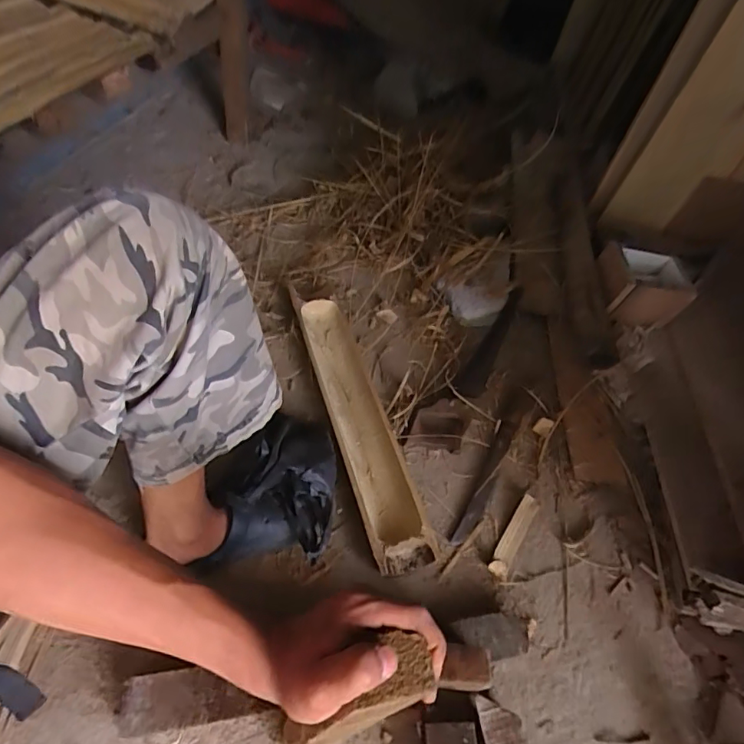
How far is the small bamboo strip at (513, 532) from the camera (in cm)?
79.2
